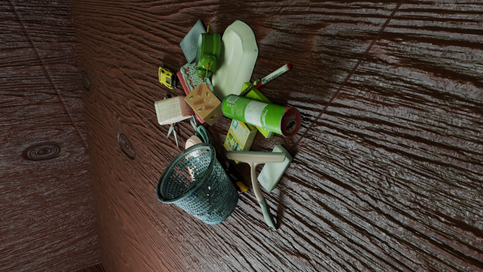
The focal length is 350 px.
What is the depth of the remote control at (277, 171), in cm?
95.7
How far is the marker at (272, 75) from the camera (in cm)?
90.6
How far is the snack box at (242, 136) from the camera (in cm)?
105.9
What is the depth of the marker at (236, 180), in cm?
113.1
